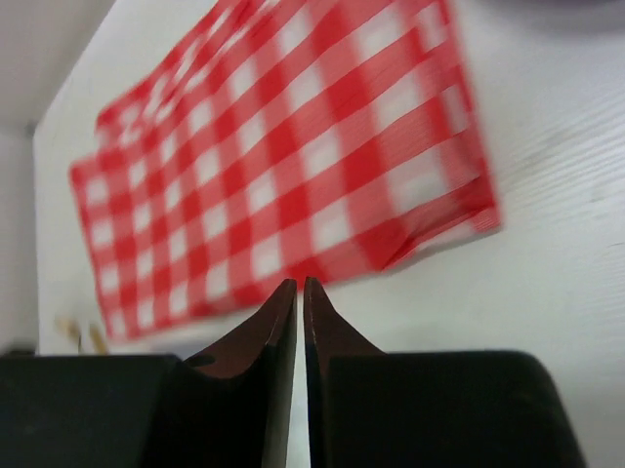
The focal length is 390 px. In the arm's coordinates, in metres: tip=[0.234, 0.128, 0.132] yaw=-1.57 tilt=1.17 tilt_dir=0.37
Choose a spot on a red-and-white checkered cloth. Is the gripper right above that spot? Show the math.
Red-and-white checkered cloth: pixel (300, 140)
Spot straight below the gripper: (424, 289)
Offset right in the image ≈ -0.086 m
Offset up in the image ≈ 0.112 m
Image right, in the arm's axes = (cos(yaw), sin(yaw)) = (cos(-1.57), sin(-1.57)) = (0.001, -1.000)
Image up, in the arm's axes = (-sin(yaw), cos(yaw)) = (1.000, 0.001)
Move = offset right × image right + offset up × image up = -0.086 × (0.001, -1.000) + 0.112 × (1.000, 0.001) = (0.112, 0.086) m
New position = tip + move = (0.234, 0.128) + (0.112, 0.086) = (0.346, 0.214) m
Length of the move = √(0.112² + 0.086²) = 0.141 m
Lined up (within 0.02 m)? 0.141 ≥ 0.02, so no
